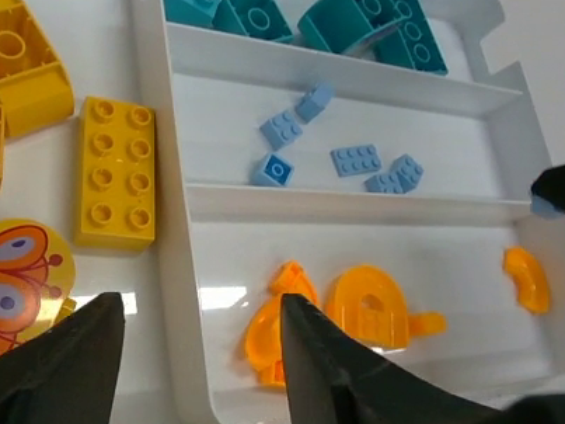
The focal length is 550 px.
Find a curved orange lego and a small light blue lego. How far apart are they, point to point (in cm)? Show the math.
Curved orange lego: pixel (525, 268), depth ~ 35.0 cm
Small light blue lego: pixel (354, 160), depth ~ 31.7 cm
Difference across the image ~ 13.4 cm
Depth difference = 35.0 - 31.7 = 3.3 cm
Distance = sqrt(difference across the image**2 + depth difference**2) = sqrt(13.4**2 + 3.3**2) = 13.8 cm
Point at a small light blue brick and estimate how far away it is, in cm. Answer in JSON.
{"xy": [272, 173], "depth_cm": 27.9}
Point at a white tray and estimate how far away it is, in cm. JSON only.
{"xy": [209, 83], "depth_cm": 29.0}
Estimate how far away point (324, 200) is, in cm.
27.2
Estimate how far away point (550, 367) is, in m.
0.34
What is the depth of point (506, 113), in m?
0.38
